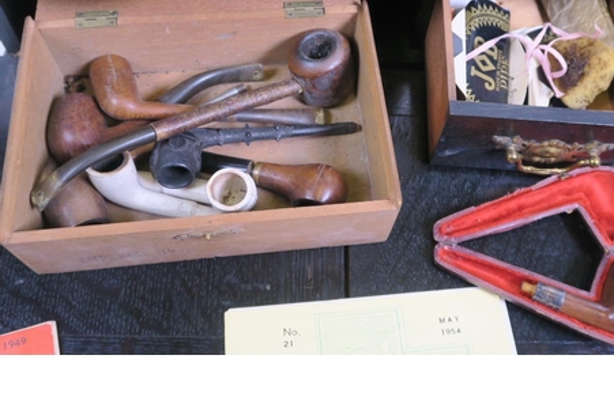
Width of the white clay pipe near (x=139, y=195) please. I need it in cm. A rough figure will do.
3 cm
How wide is the natural sponge near (x=584, y=70) where the fingers would close on it?
A) 9 cm
B) 4 cm
C) 18 cm
D) 2 cm
B
Need depth of the natural sponge near (x=584, y=70) from the camera.
A) 131 cm
B) 275 cm
C) 62 cm
C
Give me the direct distance from the white clay pipe near (x=139, y=195) to the briar pipe near (x=305, y=80).
A) 36 cm
B) 64 cm
C) 12 cm
D) 21 cm
C
What does the briar pipe near (x=305, y=80) measure lengthwise?
A) 35 cm
B) 21 cm
C) 60 cm
B
